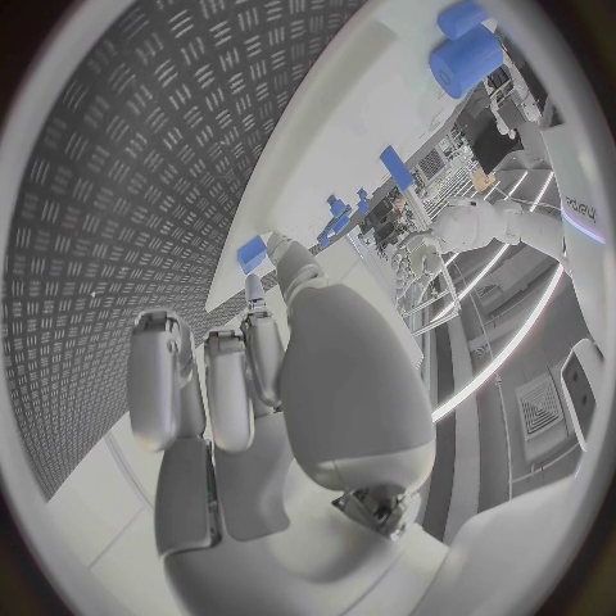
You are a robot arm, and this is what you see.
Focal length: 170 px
Q: Depth estimate for the surface at (266,134), please. Use millimetres.
A: 66mm.
Q: What's the depth to the surface at (214,212) (millimetres)?
A: 84mm.
Q: Estimate the distance between the camera and the surface at (249,173). Use millimetres.
A: 81mm.
Q: What's the depth to the surface at (175,205) (millimetres)?
A: 59mm.
Q: I'd like to know the distance between the surface at (316,137) and the surface at (249,173). Use millimetres.
A: 39mm.
Q: What is the depth value of the surface at (440,170) (millimetres)?
A: 1563mm.
